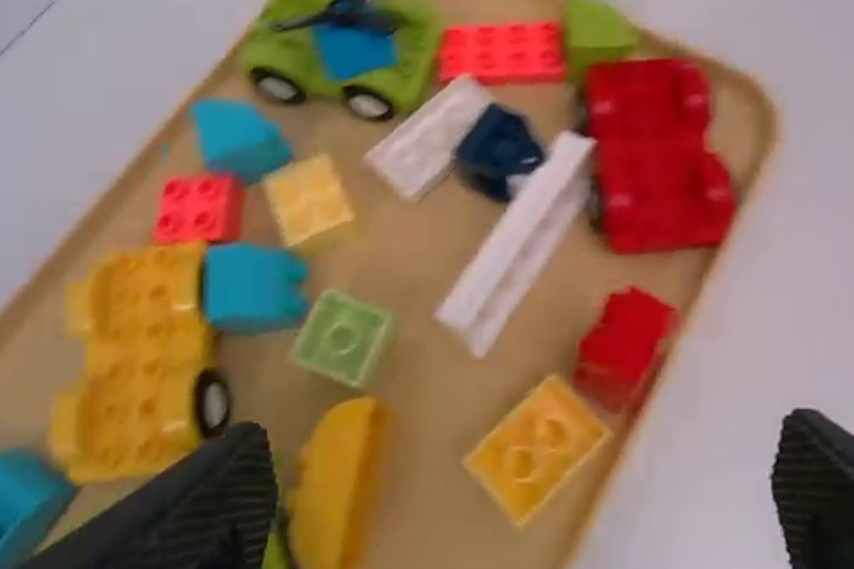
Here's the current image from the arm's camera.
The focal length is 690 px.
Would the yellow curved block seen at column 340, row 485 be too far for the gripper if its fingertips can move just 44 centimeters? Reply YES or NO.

NO.

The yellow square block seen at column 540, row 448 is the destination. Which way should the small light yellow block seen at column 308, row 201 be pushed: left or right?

right

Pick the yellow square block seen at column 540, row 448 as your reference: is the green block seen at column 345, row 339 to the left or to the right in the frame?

left

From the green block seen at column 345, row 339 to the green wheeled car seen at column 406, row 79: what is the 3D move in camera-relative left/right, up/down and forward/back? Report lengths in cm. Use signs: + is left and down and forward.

(-1.8, -11.8, 4.9)

